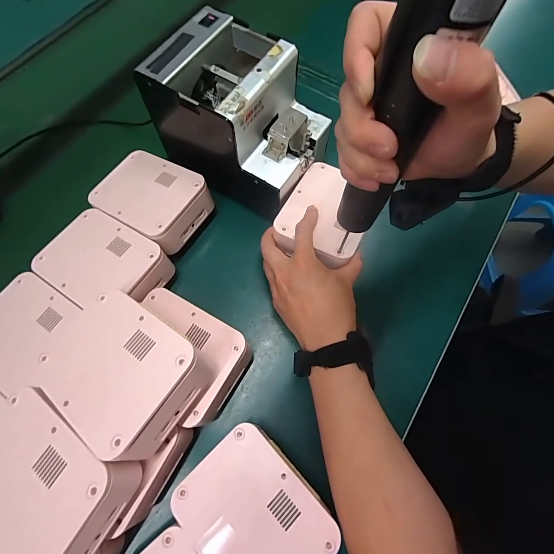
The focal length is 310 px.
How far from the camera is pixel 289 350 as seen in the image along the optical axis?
36.4 cm

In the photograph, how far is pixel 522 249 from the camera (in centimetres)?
115.1

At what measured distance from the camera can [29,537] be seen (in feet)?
0.685

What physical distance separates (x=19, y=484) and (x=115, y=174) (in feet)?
1.088

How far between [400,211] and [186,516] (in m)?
0.323

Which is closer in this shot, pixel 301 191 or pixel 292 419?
pixel 292 419

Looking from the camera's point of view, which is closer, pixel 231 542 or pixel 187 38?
pixel 231 542

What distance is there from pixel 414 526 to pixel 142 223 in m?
0.383

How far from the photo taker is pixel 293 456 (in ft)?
1.016

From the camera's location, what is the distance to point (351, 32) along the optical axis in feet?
0.538

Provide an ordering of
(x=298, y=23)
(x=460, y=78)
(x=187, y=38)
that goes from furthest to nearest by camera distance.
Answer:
(x=298, y=23) > (x=187, y=38) > (x=460, y=78)

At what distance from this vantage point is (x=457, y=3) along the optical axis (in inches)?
4.75

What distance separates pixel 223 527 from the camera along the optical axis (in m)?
0.263

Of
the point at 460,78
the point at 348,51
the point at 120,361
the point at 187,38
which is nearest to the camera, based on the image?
the point at 460,78

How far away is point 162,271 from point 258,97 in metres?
0.216

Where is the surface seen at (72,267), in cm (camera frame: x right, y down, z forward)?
(-22.4, -1.0, 33.8)

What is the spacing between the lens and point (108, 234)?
0.355 m

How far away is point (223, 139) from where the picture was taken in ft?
1.227

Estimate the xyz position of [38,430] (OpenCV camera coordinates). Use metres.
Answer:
(-0.186, 0.120, 0.240)

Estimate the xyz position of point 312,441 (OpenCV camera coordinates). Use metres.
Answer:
(0.037, 0.169, 0.318)

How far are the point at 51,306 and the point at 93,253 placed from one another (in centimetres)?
6.9

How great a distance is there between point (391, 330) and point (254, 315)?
17.4 cm

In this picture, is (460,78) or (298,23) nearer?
(460,78)
